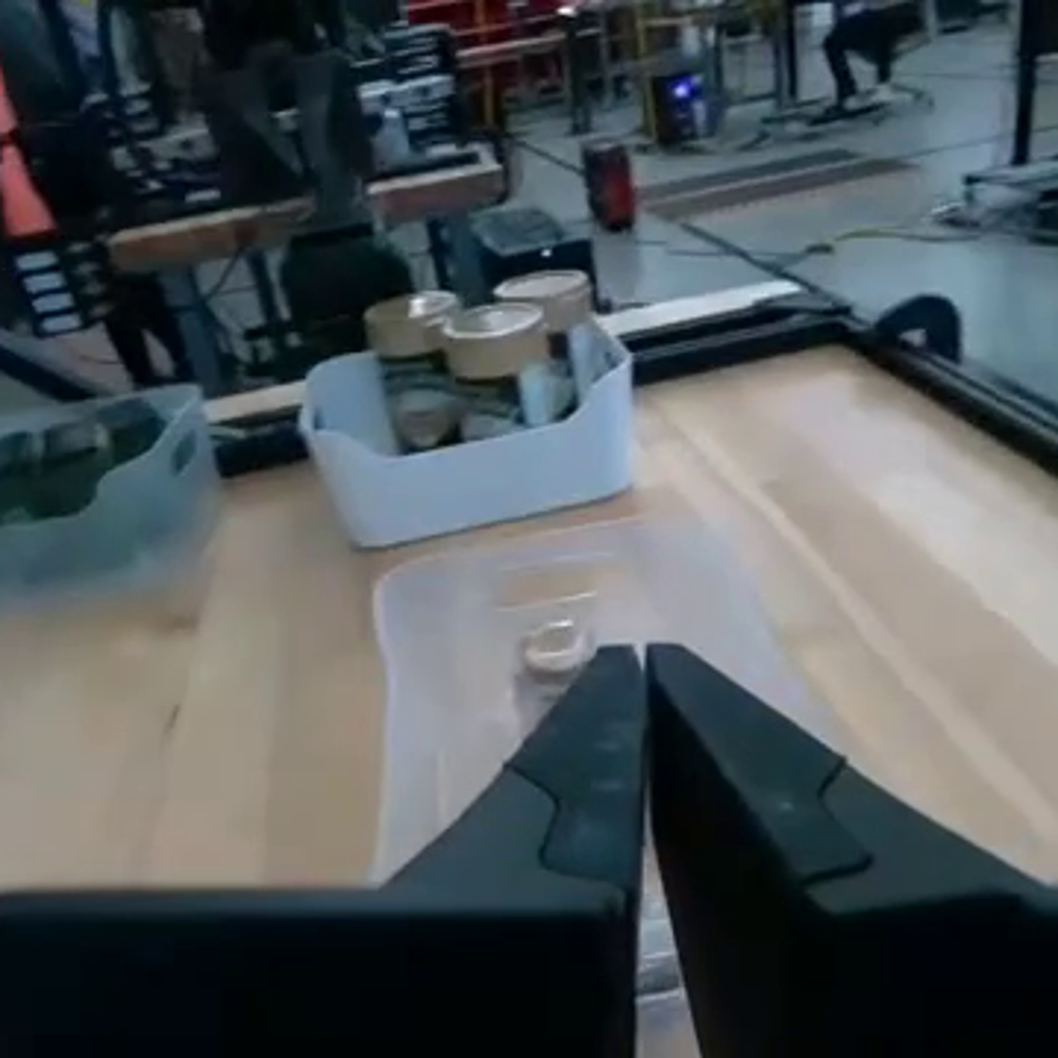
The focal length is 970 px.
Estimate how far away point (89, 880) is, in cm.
37.6
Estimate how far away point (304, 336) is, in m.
0.686
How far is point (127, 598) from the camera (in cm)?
57.9
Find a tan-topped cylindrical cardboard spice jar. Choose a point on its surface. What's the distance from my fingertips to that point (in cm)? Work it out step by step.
Where the fingertips would meet: pixel (642, 691), depth ≈ 10.9 cm
Tan-topped cylindrical cardboard spice jar: pixel (495, 336), depth ≈ 57.4 cm
Forward = object depth - fingertip depth = 57.4 - 10.9 = 46.5 cm
Right of the fingertips ≈ -4.3 cm
Down from the fingertips ≈ -13.2 cm
Straight-line distance = √(forward² + right² + down²) = √(46.5² + (-4.3)² + (-13.2)²) = 48.5 cm
